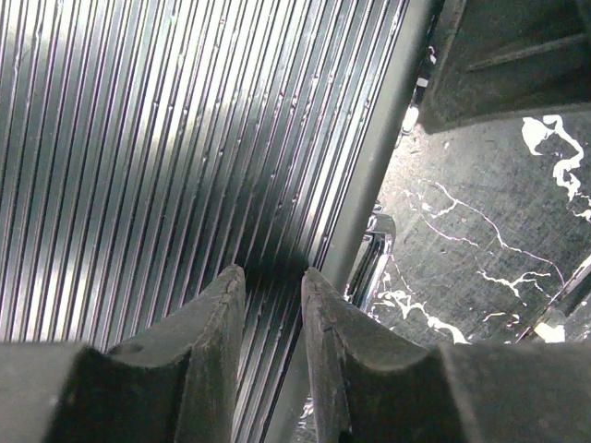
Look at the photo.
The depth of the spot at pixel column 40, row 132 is 5.0 in.
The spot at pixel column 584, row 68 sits 5.1 in from the camera.
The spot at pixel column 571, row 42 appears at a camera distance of 5.0 in.
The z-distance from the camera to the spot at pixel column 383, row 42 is 5.2 in.
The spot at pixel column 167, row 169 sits 5.3 in from the camera.
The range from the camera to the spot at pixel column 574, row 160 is 8.8 in.
